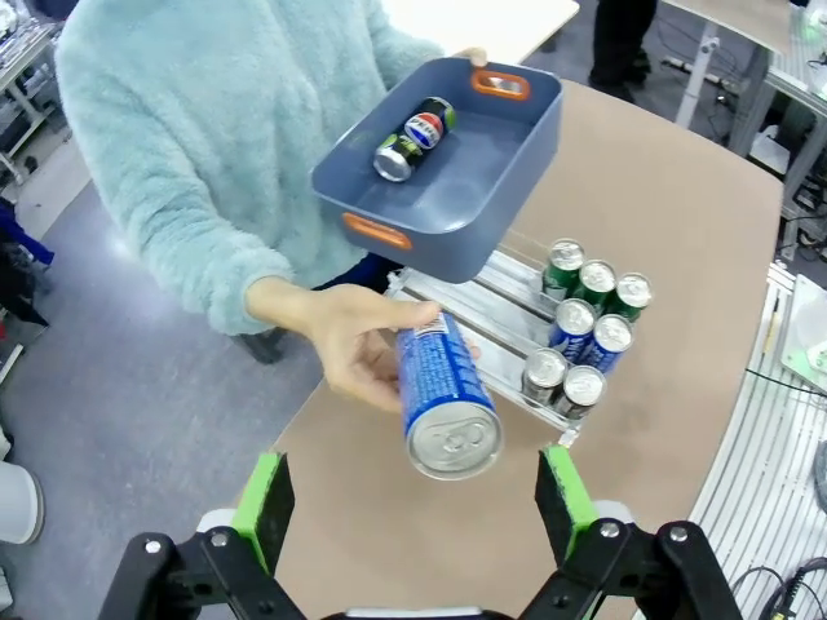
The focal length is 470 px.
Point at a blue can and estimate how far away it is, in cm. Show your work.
Location: (575, 315)
Edges: (553, 325), (591, 335)
Size in the image = sqrt((591 - 553)^2 + (335 - 325)^2) = 39 px
Physical size ≈ 5.0 cm
Depth = focal length * physical size / size in the image = 470 * 5.0 / 39 = 60.3 cm
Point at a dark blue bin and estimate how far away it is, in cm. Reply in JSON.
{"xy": [463, 190], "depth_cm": 54.3}
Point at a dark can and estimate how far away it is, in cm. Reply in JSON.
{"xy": [629, 297], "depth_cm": 57.0}
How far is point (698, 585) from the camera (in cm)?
7.2
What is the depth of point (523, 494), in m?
0.616
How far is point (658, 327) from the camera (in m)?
0.690
